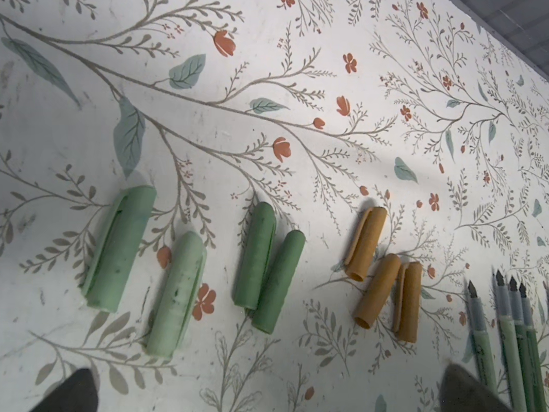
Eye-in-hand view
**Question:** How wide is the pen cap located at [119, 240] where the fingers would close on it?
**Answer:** 19 millimetres

